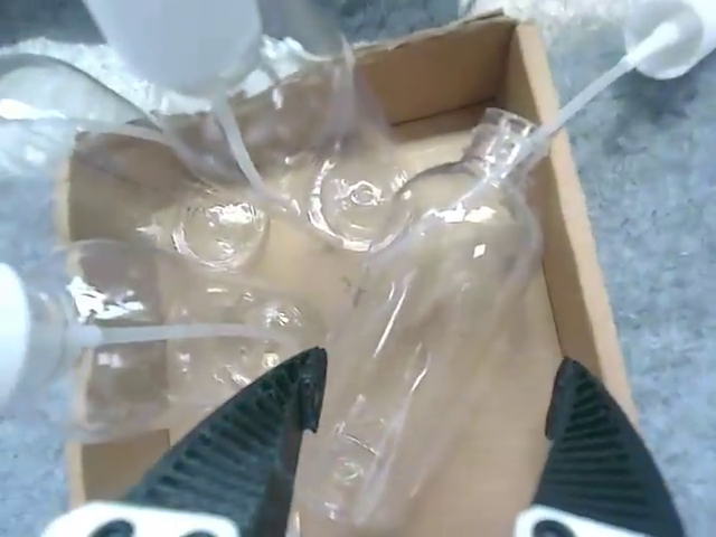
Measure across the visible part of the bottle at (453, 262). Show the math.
Physical span ≈ 13.7 cm
Opposite edges: (327, 516), (525, 119)
Span in pixels = √((525 - 327)² + (516 - 119)²) = 444 px
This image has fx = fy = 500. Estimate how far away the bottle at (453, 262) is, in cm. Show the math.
Distance from the camera = focal length · physical span / span in pixels = 500 · 13.7 / 444 = 15.4 cm
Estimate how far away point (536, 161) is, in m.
0.131
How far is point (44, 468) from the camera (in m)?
0.199
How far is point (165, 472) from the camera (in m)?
0.083
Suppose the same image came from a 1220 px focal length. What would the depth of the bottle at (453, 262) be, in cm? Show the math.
Distance from the camera = focal length · physical span / span in pixels = 1220 · 13.7 / 444 = 37.6 cm
